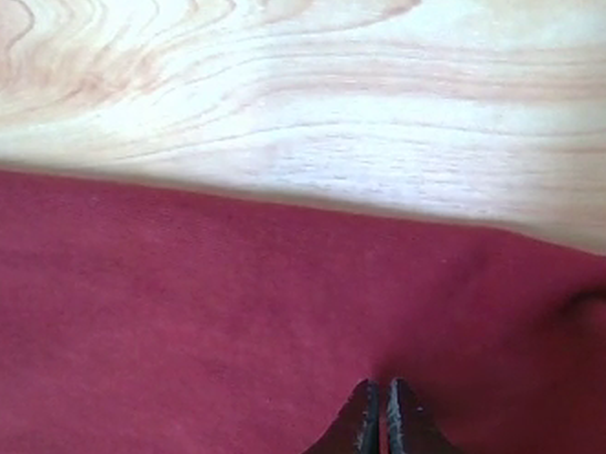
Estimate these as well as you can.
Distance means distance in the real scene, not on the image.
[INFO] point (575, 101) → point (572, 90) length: 0.2 cm
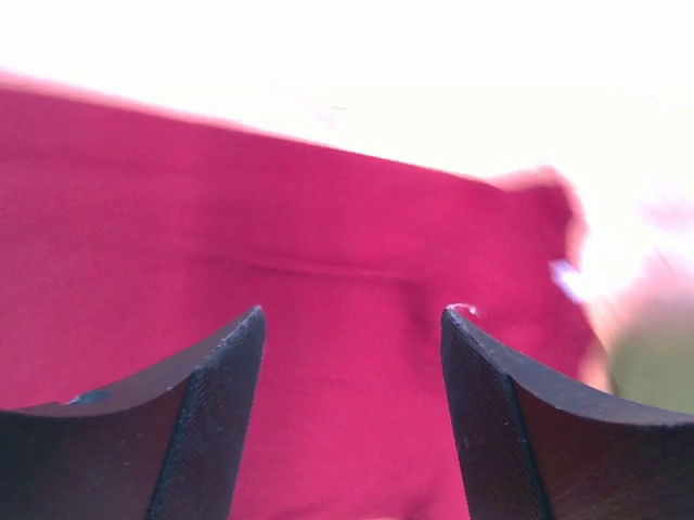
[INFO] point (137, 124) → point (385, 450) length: 37.0 cm
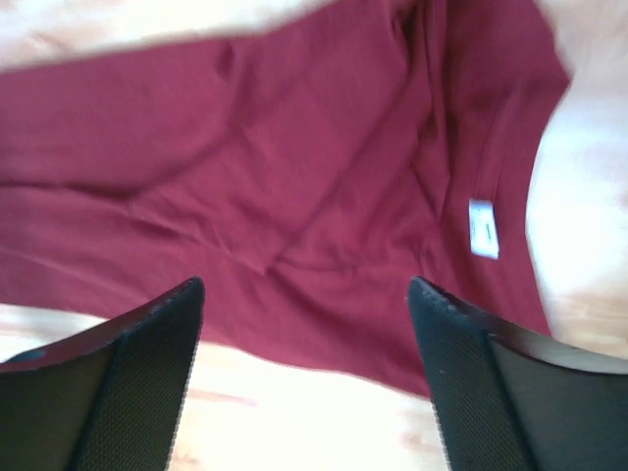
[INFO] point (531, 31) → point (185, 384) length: 20.4 cm
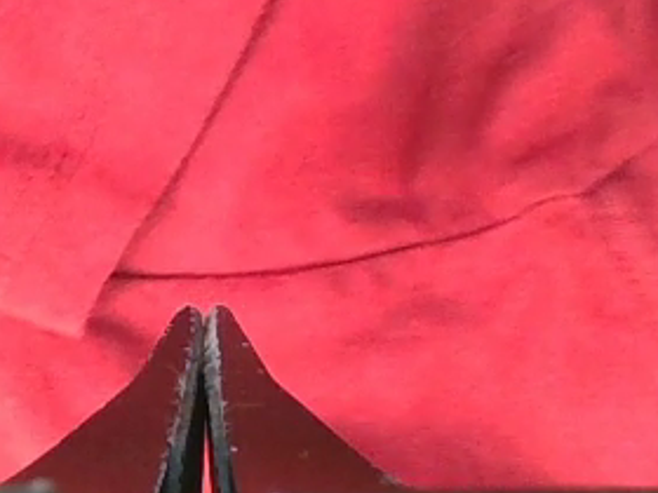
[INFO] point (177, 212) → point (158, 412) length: 9.0 cm
